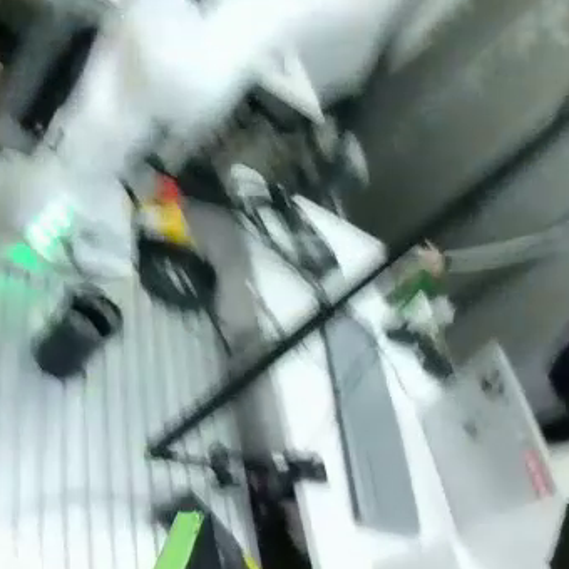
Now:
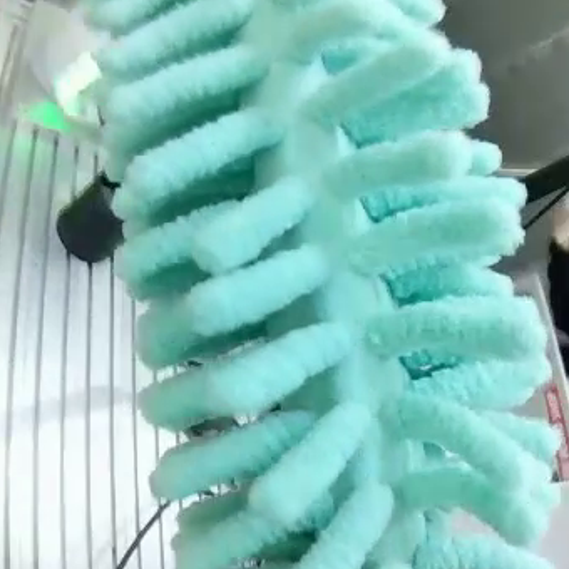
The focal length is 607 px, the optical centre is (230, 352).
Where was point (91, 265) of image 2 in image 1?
[64, 381]
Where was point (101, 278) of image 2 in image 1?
[74, 393]
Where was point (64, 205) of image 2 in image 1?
[36, 329]
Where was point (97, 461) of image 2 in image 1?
[76, 560]
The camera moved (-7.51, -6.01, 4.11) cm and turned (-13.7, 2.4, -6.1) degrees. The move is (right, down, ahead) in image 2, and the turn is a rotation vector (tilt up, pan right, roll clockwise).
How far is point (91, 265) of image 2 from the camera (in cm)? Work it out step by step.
In image 1: (64, 381)
Lens distortion: small
Without the rotation = (64, 381) rotated by (13.7, -2.4, 6.1) degrees = (38, 214)
Parallax in x = 38 - 91 = -53 px
Pixels from centre = 38 - 230 = -192 px
Depth = (focal length * move right - pixels from centre * move ahead) / parallax = (607 * (-7.51) - (-192) * 4.11) / (-53) = (-4558.57 - (-789.12)) / (-53) = -3769.45 / (-53) = 71.1 cm
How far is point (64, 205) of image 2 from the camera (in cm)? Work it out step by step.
In image 1: (36, 329)
Lens distortion: too large to triangulate
Depth ≈ 69.0 cm
